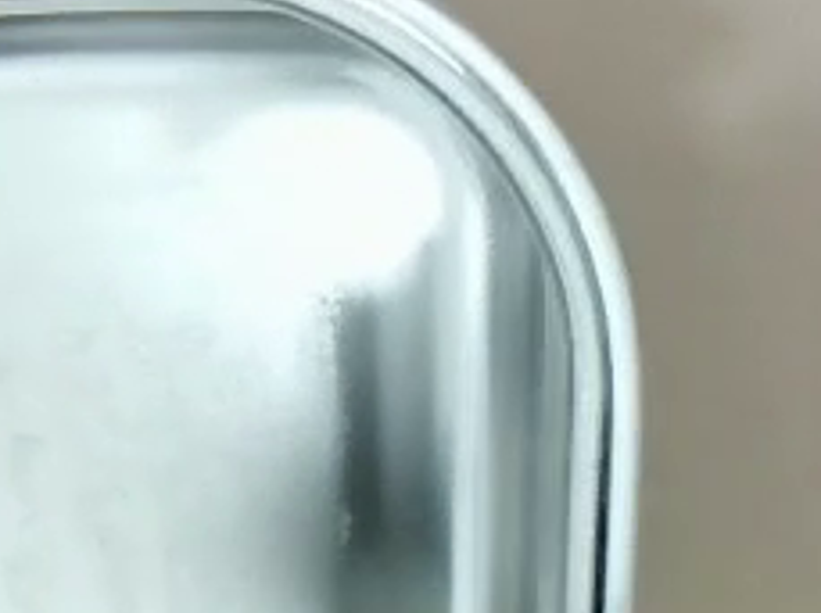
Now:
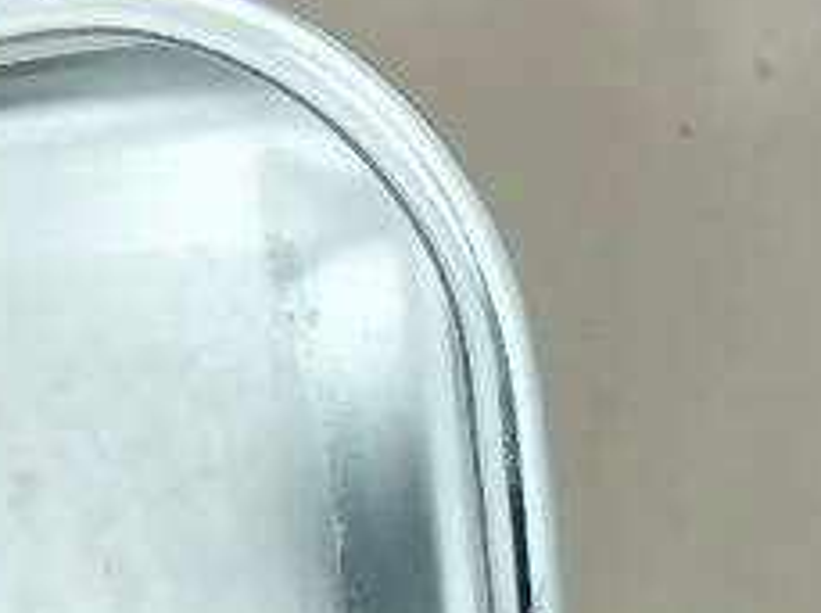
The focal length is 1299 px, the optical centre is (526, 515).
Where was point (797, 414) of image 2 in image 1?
out of view
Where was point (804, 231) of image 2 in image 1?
out of view
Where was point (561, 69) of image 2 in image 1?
out of view
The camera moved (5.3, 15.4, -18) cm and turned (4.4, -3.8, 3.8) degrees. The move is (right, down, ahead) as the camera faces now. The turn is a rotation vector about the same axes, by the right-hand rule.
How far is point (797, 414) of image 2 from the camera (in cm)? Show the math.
Same point in image 1: out of view, so can't triangulate
Depth by eye ≈ 35.1 cm
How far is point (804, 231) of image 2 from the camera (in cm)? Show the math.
Same point in image 1: out of view, so can't triangulate
Depth by eye ≈ 33.4 cm
